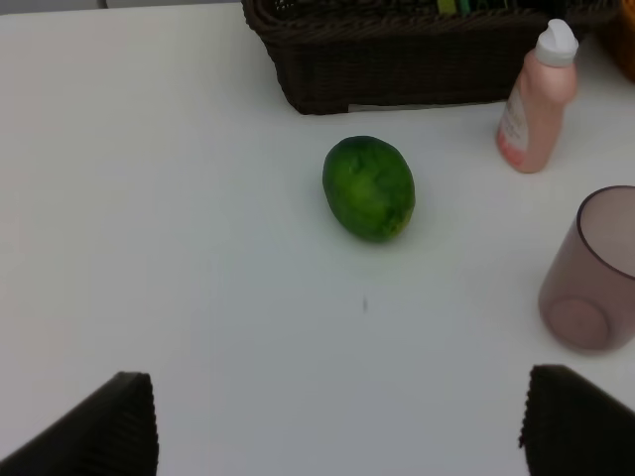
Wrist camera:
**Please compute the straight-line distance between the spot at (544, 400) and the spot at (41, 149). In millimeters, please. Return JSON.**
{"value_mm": 494}

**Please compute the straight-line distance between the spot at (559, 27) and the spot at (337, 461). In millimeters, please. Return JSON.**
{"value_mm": 323}

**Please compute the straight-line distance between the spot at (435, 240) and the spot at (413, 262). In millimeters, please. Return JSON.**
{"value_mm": 27}

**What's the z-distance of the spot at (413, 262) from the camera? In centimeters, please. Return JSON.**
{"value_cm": 44.4}

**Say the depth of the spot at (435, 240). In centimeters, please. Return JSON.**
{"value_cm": 45.6}

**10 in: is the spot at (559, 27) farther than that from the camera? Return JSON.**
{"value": true}

